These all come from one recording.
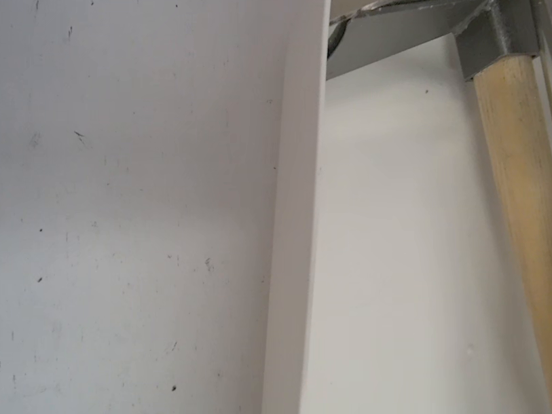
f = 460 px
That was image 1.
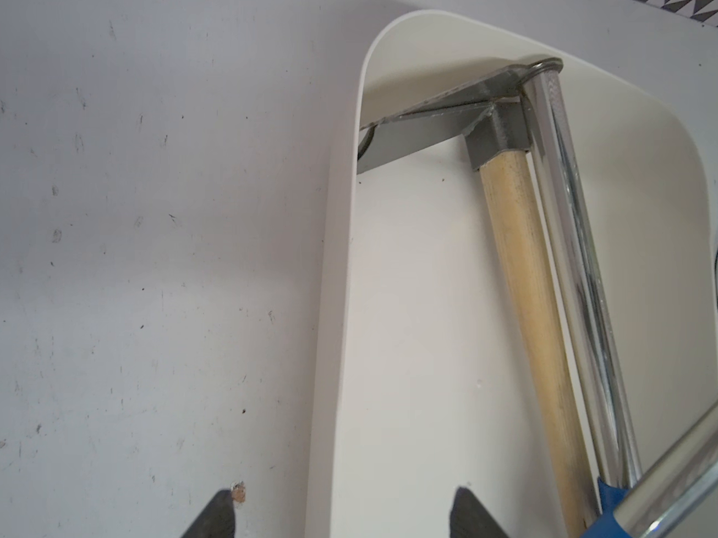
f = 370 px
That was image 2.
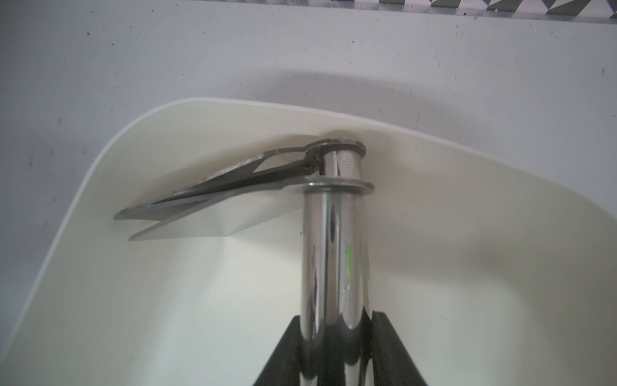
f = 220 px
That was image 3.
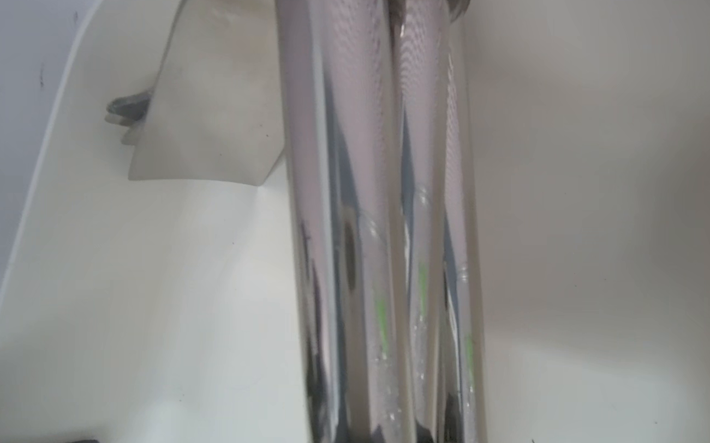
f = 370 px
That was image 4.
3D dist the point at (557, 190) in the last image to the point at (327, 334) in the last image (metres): 0.140
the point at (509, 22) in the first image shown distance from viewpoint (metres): 0.244
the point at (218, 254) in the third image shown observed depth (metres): 0.169
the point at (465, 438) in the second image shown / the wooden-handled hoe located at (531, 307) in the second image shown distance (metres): 0.096
